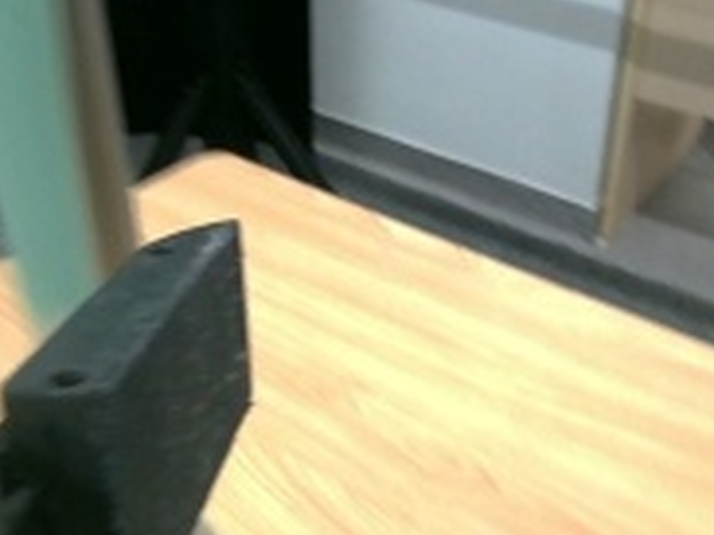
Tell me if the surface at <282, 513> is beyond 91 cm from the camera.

No

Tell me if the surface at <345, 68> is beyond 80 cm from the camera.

Yes

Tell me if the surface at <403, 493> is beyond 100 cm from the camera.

No

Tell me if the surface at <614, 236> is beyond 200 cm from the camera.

No

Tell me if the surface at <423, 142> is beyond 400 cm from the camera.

No

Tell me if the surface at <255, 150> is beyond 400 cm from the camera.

No

